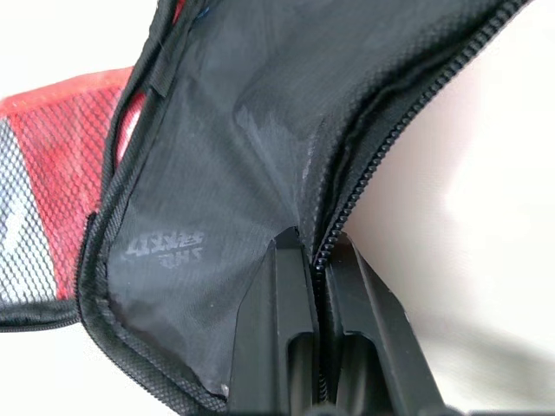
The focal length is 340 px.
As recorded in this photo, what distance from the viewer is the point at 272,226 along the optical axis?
106mm

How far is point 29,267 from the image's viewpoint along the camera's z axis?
0.164 metres

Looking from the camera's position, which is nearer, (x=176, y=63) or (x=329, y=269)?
(x=329, y=269)

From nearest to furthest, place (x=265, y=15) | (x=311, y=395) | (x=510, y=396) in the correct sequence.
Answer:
(x=311, y=395), (x=510, y=396), (x=265, y=15)

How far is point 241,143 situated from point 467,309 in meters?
0.094

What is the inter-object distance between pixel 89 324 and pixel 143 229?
3.9 cm

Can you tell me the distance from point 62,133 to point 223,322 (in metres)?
0.125

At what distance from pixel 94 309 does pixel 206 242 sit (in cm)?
5.3

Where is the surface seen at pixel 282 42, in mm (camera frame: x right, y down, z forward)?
(4, -64, 131)

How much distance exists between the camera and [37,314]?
16.1cm

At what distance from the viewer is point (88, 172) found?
15.6cm

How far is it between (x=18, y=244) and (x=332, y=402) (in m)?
0.172

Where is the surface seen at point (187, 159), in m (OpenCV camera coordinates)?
(-0.033, -0.019, 0.134)

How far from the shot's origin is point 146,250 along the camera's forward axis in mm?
128

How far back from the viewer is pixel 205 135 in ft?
0.439

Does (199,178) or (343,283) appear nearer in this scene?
(343,283)

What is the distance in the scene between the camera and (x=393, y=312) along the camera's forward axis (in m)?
0.064

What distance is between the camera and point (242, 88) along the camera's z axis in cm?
13.4

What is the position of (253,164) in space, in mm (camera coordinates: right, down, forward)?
(-6, -15, 117)

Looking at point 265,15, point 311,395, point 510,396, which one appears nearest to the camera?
point 311,395

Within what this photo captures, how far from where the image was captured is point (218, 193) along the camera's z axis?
4.80 inches

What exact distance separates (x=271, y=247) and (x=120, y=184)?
0.092 meters

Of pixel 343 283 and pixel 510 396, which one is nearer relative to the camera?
pixel 343 283
